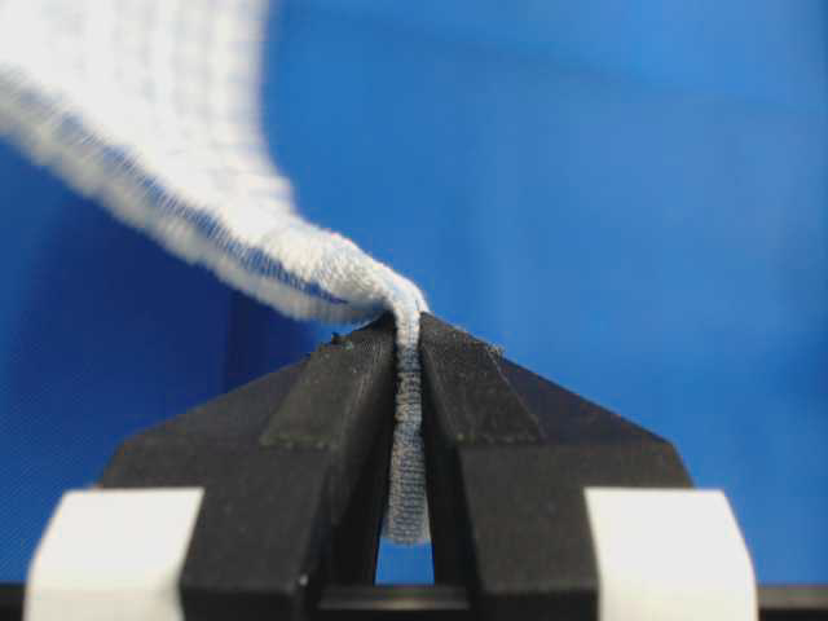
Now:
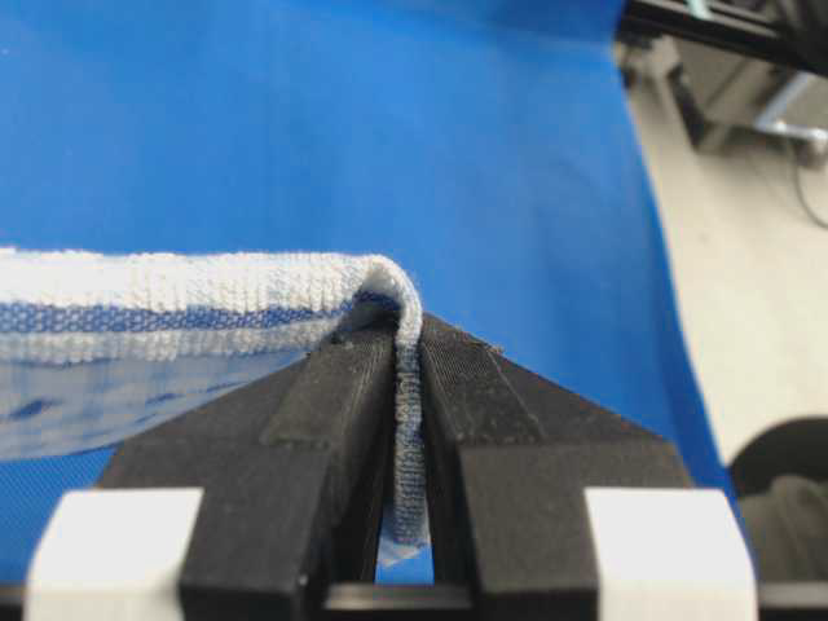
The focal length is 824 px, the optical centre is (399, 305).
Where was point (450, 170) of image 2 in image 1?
out of view
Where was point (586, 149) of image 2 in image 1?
out of view
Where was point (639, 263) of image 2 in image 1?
out of view
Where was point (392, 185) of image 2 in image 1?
out of view
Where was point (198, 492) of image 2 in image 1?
on the gripper
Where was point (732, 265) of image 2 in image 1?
out of view
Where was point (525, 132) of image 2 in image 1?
out of view
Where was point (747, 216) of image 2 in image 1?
out of view
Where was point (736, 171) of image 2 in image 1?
out of view
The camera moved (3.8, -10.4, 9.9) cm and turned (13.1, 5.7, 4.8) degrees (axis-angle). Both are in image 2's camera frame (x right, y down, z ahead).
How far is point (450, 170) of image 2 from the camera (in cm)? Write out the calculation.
In image 1: out of view, so can't triangulate
Depth ≈ 37.4 cm
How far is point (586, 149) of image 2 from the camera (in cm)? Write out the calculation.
In image 1: out of view, so can't triangulate
Depth ≈ 40.8 cm
